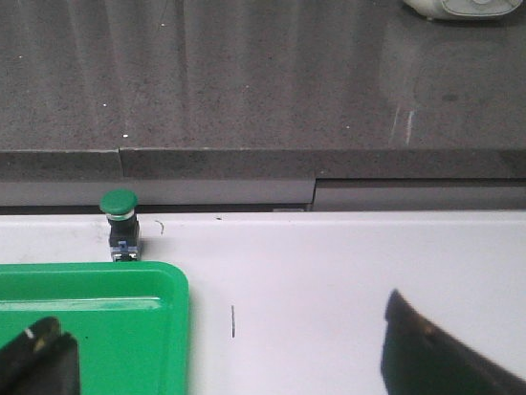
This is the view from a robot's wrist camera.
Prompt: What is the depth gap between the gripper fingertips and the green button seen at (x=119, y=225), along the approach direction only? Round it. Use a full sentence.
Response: Along where the gripper points, the separation between its tips and the green button seen at (x=119, y=225) is 35 cm.

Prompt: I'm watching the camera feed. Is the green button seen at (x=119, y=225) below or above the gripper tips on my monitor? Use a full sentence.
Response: In the camera image, the green button seen at (x=119, y=225) is above the gripper tips.

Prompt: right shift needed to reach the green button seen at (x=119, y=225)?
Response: no

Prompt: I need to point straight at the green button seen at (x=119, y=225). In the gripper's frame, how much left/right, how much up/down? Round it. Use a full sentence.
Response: Aligning the claw with the green button seen at (x=119, y=225) in the gripper's own frame takes 11 cm to the left and 11 cm down.

